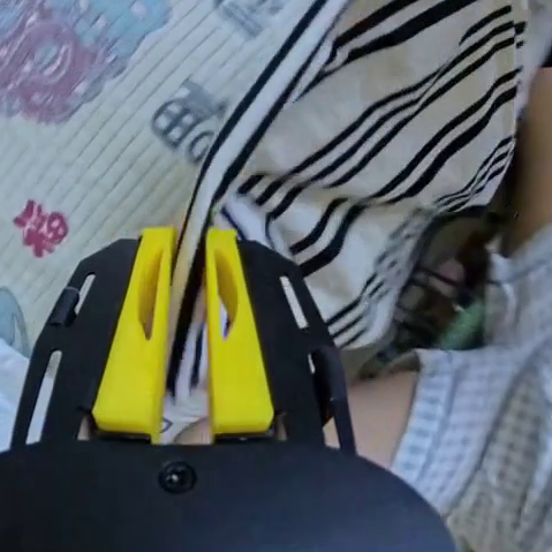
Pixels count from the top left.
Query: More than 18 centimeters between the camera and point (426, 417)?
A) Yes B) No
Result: A) Yes
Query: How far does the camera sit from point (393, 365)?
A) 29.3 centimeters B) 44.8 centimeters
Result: B) 44.8 centimeters
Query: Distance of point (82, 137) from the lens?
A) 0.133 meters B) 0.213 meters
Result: B) 0.213 meters
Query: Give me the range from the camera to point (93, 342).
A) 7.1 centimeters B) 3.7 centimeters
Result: A) 7.1 centimeters
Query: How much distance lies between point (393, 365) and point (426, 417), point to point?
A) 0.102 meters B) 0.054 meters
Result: A) 0.102 meters
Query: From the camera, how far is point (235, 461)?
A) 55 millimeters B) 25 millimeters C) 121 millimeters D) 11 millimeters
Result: A) 55 millimeters
